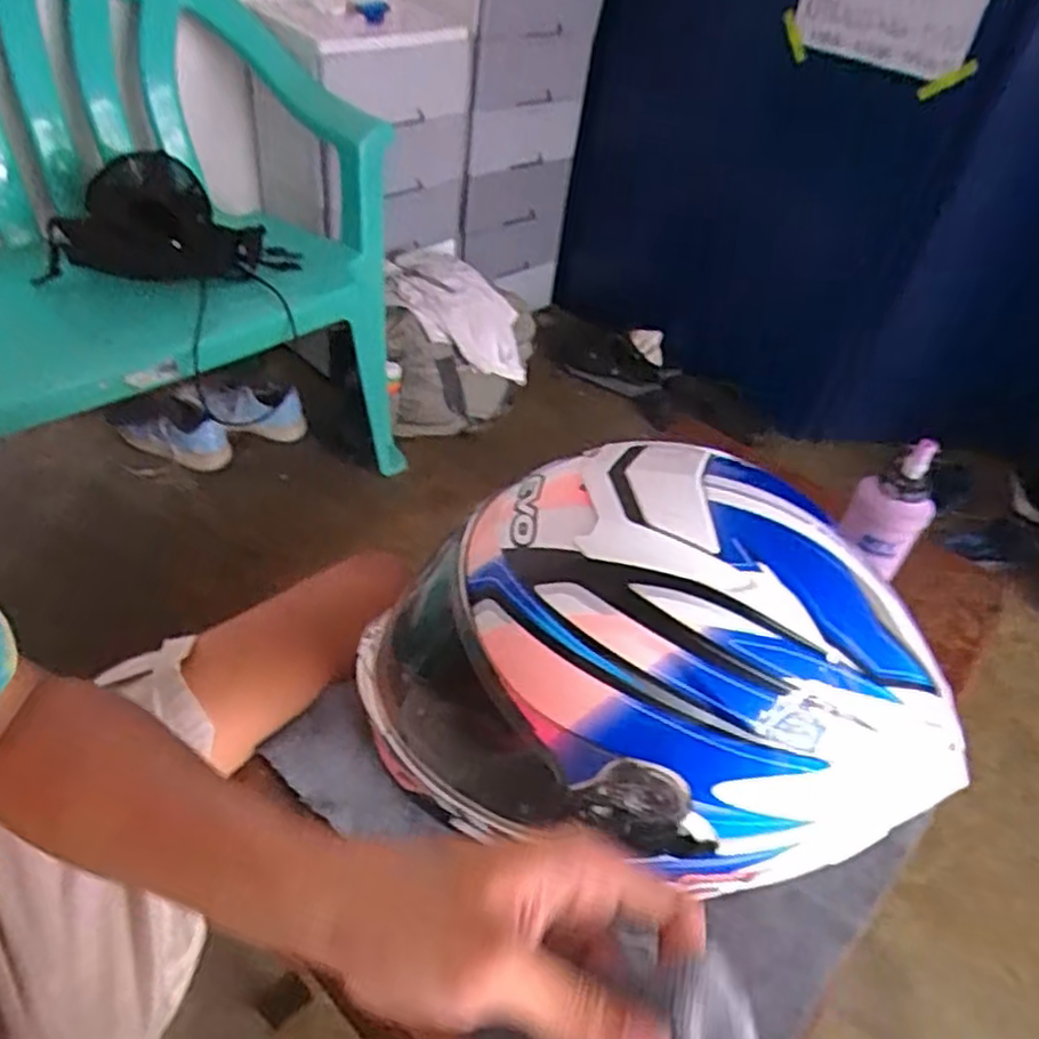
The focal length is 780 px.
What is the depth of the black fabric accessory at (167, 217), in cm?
119.5
